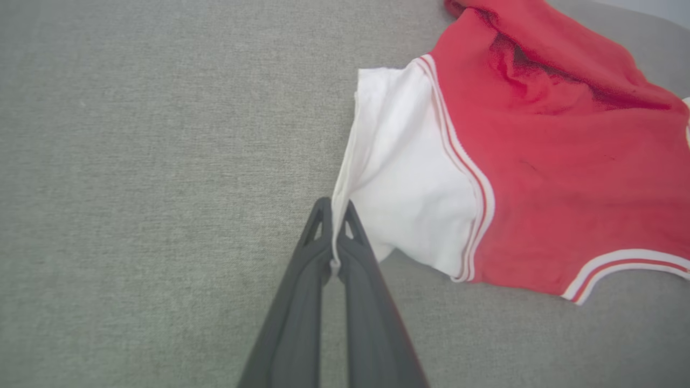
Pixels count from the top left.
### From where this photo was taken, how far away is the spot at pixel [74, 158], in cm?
16.7

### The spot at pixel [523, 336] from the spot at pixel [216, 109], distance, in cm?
26.4

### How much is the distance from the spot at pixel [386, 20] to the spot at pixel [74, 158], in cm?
28.3

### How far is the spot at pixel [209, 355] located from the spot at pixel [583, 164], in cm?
30.3

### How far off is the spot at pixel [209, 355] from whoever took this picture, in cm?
14.2

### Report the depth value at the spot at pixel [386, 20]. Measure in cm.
25.9

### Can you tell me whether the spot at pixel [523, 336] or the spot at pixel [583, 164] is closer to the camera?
spot at pixel [523, 336]

